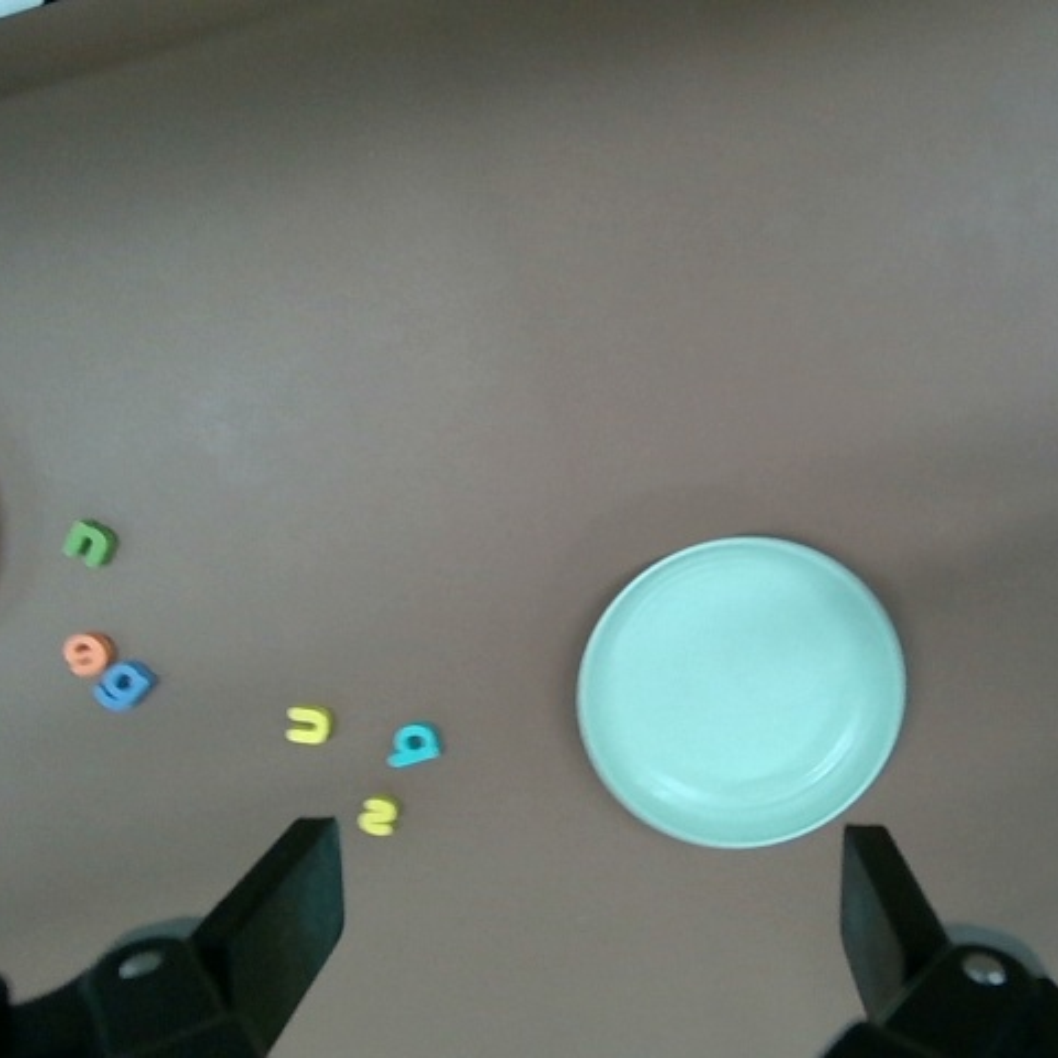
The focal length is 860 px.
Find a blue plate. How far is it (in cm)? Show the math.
Position in the image: (741, 688)
Opposite edges: (578, 693), (904, 693)
Apparent size = 904 − 578 = 326 px
True size ≈ 19.9 cm
Depth = focal length × true size ÷ apparent size = 860 × 19.9 ÷ 326 = 52.5 cm
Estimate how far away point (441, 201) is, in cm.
49.5
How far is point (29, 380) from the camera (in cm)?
51.0
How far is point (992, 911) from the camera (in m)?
0.568
